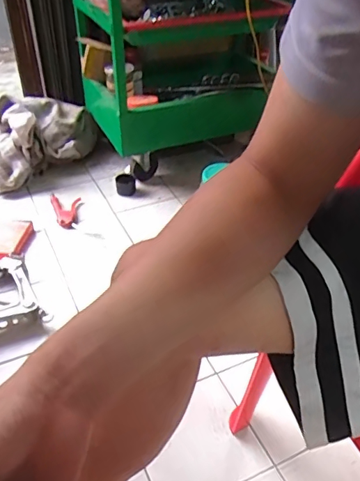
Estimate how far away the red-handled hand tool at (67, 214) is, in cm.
128.2
